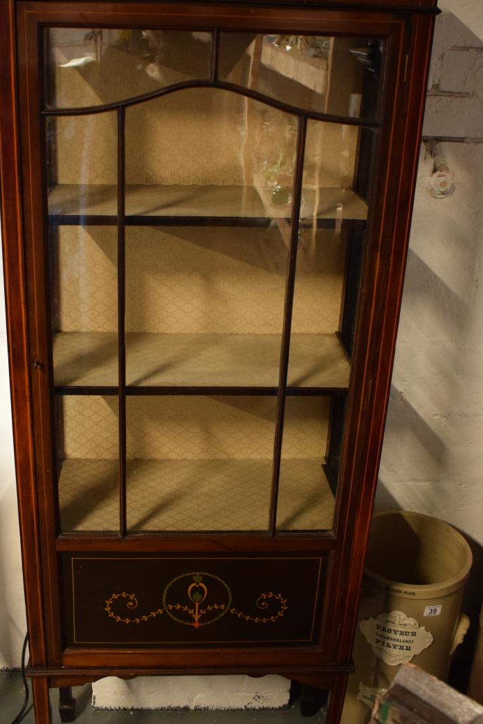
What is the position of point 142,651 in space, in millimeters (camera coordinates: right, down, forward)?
(-220, 635, 1731)

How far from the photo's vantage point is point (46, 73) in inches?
49.5

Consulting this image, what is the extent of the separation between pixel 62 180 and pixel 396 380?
1.03 metres

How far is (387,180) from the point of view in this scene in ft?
4.43

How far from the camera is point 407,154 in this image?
4.38 ft

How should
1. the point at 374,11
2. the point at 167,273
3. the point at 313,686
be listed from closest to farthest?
the point at 374,11 < the point at 167,273 < the point at 313,686

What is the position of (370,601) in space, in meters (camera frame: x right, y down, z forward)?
(0.31, 0.57, 1.89)

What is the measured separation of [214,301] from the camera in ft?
5.10

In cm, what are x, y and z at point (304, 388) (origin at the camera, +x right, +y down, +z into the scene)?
(13, 5, 153)

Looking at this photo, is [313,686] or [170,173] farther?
[313,686]

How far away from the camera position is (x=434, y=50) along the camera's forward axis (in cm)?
170

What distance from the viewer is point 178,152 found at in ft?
4.58

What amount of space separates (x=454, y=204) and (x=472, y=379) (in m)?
0.47

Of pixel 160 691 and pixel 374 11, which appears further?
pixel 160 691

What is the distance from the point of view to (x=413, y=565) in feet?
7.13

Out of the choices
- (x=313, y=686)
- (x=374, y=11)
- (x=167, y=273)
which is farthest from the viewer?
(x=313, y=686)

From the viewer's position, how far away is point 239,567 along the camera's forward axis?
166 cm

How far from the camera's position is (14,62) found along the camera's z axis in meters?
1.23

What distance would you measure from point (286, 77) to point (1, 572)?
156 centimetres

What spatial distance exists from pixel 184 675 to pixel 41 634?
345 millimetres

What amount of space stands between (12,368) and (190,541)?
516 mm

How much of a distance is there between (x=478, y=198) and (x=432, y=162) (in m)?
0.15

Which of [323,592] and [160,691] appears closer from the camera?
[323,592]
